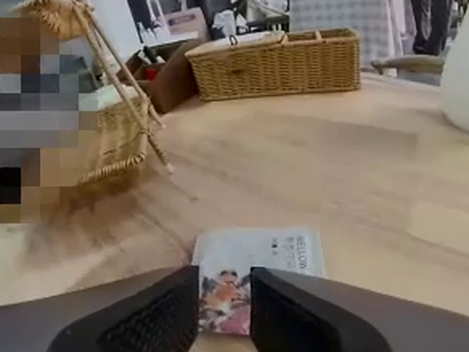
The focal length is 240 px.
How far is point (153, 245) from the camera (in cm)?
20.4
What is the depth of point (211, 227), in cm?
20.9
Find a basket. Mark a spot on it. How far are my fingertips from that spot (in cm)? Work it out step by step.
Where the fingertips would meet: at (210, 264), depth: about 10.7 cm
Basket: at (281, 61), depth: about 39.8 cm
Ahead = object depth - fingertip depth = 39.8 - 10.7 = 29.1 cm
Right of the fingertips: about 10.3 cm
Down from the fingertips: about -20.3 cm
Straight-line distance = sqrt(ahead^2 + right^2 + down^2) = sqrt(29.1^2 + 10.3^2 + (-20.3)^2) = 36.9 cm
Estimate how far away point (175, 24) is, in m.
2.303
